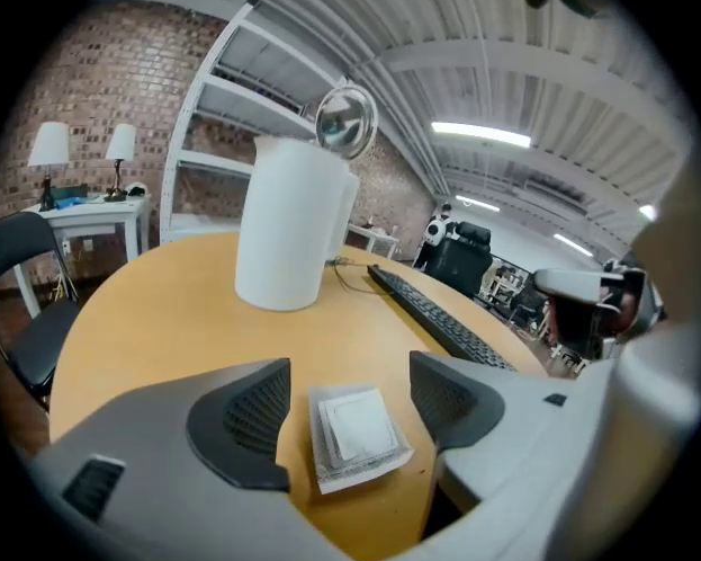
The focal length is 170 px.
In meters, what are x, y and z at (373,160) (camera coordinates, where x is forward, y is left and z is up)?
(2.258, -0.345, 1.835)

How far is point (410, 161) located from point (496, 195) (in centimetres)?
242.6

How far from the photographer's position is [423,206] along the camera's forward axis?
4.515 m

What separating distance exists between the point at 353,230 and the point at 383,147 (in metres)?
1.479

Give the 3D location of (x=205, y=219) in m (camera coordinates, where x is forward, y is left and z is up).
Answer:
(1.030, 1.121, 0.468)

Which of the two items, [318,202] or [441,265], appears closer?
[318,202]

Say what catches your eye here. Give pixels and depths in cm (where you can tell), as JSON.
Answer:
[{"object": "tea bag", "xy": [355, 433]}, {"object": "teapot", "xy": [287, 221], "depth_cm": 19.3}]

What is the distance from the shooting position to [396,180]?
2.949 meters

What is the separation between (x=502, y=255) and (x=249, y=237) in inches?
249.34

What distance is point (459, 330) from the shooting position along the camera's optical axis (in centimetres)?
27.6

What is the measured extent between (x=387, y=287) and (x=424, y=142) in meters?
3.131

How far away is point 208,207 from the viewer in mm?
1120

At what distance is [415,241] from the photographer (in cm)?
520.2

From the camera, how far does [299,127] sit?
90.0cm

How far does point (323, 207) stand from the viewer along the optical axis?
0.209 metres

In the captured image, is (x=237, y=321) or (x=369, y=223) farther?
(x=369, y=223)

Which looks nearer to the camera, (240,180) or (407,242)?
(240,180)

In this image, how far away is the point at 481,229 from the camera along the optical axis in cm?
128.0
